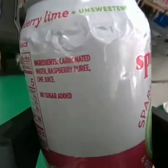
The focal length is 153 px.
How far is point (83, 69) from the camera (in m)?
0.06
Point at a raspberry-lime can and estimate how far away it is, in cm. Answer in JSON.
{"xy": [86, 84], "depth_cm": 6.1}
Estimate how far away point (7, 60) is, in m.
0.50
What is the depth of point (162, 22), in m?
2.99
